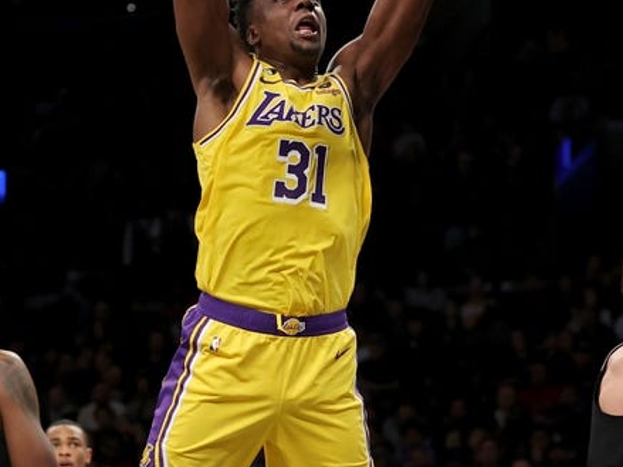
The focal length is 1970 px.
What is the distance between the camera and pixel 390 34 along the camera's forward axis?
6.29 meters

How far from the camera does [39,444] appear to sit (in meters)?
5.31

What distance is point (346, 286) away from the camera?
20.0 feet

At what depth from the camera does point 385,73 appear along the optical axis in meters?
6.30

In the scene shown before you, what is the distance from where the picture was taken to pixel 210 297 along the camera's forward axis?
6.03m

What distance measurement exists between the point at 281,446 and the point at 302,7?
136 centimetres

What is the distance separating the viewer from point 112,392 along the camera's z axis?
1874 centimetres

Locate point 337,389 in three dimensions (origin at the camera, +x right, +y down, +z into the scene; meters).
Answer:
(0.08, 0.47, 5.96)

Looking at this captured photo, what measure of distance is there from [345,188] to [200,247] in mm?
487

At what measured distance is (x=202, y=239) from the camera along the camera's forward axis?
6.08 metres

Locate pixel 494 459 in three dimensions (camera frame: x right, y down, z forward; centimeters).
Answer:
(152, 188, 1633)

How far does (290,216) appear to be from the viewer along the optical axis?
19.5 feet

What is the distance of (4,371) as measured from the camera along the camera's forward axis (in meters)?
5.33

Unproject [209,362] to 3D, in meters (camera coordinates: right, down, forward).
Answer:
(-0.31, 0.39, 5.90)
